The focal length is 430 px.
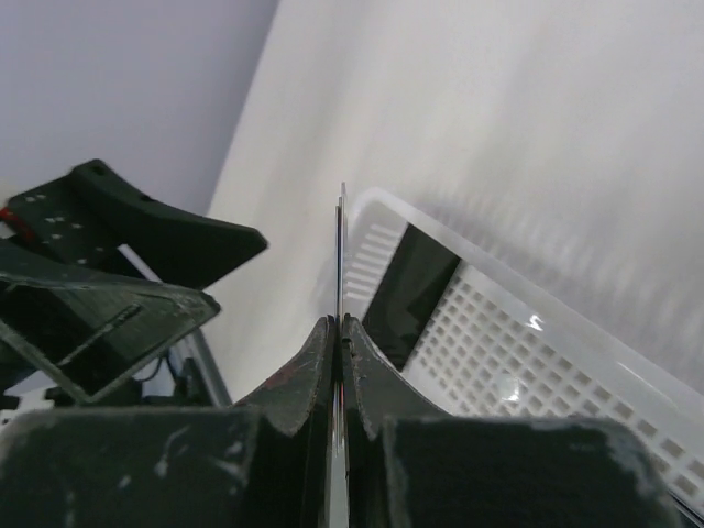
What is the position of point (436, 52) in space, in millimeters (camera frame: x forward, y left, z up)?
(307, -60, 154)

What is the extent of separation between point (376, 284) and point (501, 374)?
0.116 m

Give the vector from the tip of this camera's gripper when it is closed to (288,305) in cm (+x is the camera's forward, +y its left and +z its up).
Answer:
(25.4, 5.5, -1.5)

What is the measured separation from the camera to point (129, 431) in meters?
0.032

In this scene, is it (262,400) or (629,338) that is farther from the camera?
(629,338)

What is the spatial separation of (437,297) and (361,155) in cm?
15.6

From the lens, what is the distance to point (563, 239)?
8.01 inches

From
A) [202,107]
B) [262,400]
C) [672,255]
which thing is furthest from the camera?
[202,107]

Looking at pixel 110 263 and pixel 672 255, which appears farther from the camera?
pixel 110 263

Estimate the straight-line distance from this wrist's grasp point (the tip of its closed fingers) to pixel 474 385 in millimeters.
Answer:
111

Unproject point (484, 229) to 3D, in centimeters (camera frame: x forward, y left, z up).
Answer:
(24.1, -7.4, 2.2)

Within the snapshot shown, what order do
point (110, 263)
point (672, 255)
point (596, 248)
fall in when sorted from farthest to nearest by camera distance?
point (110, 263) > point (596, 248) > point (672, 255)

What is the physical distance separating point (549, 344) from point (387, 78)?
24.9 centimetres

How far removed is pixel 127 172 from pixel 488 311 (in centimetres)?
62.1

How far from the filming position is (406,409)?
2.94 inches

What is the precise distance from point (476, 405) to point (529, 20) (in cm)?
21.8

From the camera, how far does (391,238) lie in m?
0.296

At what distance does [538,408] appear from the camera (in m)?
0.195

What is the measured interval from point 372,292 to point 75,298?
0.596 feet

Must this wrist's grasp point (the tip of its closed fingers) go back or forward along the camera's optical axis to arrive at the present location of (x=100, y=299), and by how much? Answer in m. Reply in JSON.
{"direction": "forward", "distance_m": 0.039}

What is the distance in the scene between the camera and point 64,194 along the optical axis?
241 mm

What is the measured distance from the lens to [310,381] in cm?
8.9

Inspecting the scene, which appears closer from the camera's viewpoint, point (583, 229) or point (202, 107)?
point (583, 229)

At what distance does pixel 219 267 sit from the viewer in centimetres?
25.1

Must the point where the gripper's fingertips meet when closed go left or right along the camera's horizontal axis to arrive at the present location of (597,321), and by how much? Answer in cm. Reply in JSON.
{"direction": "right", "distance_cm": 10.9}

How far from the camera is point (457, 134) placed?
274mm

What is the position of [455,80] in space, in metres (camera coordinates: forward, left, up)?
(0.284, -0.069, 0.124)
